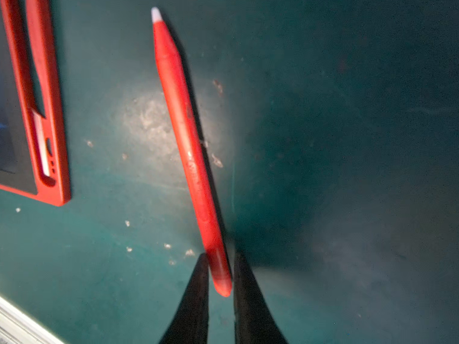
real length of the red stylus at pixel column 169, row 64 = 4.4 in
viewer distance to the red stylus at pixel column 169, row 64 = 2.6 in
